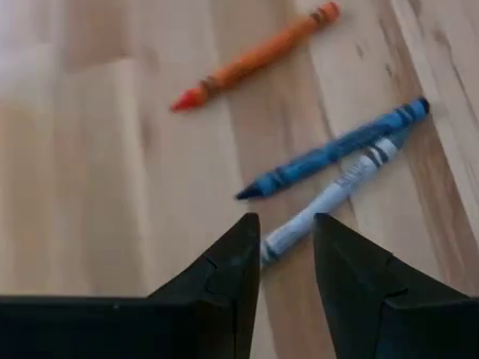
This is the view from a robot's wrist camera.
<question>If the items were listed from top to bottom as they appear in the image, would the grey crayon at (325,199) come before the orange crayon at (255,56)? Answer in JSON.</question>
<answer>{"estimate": "no"}</answer>
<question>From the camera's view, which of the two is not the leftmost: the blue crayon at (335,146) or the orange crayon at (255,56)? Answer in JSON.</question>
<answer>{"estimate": "the blue crayon"}</answer>
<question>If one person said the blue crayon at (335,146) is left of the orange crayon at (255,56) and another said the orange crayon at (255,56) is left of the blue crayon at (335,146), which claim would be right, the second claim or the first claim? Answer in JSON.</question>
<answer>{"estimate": "the second claim"}</answer>
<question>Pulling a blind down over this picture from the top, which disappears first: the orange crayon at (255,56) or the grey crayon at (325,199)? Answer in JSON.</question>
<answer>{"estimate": "the orange crayon"}</answer>
